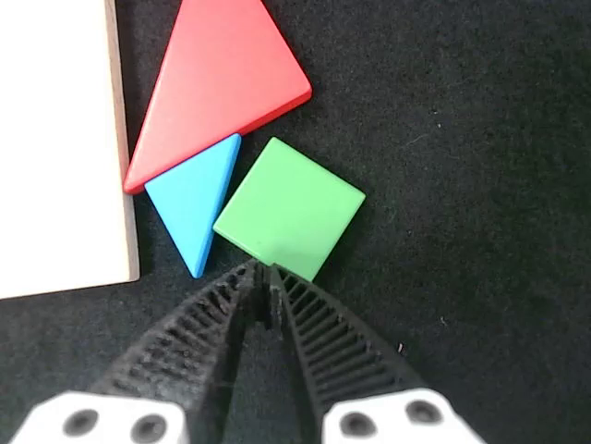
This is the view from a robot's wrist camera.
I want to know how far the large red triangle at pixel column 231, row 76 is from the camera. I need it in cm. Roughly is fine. About 13 cm.
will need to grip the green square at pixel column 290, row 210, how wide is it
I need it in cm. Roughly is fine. About 3 cm.
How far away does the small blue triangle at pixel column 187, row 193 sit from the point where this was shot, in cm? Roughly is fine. I'd estimate 13 cm.
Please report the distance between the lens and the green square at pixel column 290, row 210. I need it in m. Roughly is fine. I'd say 0.13 m.
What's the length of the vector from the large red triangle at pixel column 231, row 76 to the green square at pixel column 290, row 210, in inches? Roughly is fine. Best guess: 2 in.
